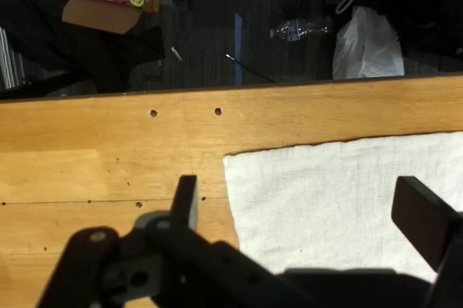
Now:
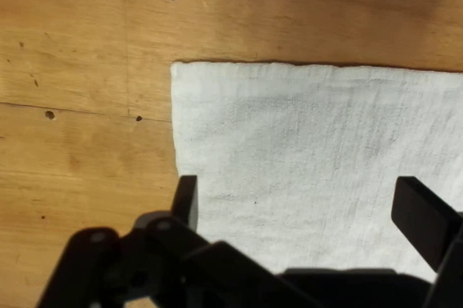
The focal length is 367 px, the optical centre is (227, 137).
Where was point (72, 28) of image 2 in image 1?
[152, 143]
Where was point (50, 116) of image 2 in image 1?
[139, 205]
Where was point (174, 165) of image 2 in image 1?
[234, 230]
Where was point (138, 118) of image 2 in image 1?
[203, 198]
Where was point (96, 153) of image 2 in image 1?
hidden
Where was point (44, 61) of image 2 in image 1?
[133, 168]
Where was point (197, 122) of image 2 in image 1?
[246, 195]
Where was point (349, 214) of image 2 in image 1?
[378, 250]
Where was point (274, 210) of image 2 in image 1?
[317, 255]
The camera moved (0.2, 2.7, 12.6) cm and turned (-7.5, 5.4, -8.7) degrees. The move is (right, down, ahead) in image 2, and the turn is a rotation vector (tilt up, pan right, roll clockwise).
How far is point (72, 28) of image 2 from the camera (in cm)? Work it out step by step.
Same point in image 1: (152, 143)
Lens distortion: small
With the camera's turn undone = (152, 143) rotated by (7.5, -5.4, 8.7) degrees = (118, 80)
Disparity in y = 80 - 28 = 52 px
Pixels from centre = 80 - 137 = -57 px
Depth = (focal length * move down - pixels from centre * move ahead) / disparity = (367 * 2.7 - (-57) * 12.6) / 52 = (990.9 - (-718.2)) / 52 = 1709.1 / 52 = 32.9 cm
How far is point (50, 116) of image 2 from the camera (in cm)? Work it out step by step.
Same point in image 1: (139, 205)
Lens distortion: small
With the camera's turn undone = (139, 205) rotated by (7.5, -5.4, 8.7) degrees = (97, 141)
Disparity in x = 97 - 50 = 47 px
Pixels from centre = 97 - 227 = -130 px
Depth = (focal length * move right - pixels from centre * move ahead) / disparity = (367 * 0.2 - (-130) * 12.6) / 47 = (73.4 - (-1638)) / 47 = 1711.4 / 47 = 36.4 cm
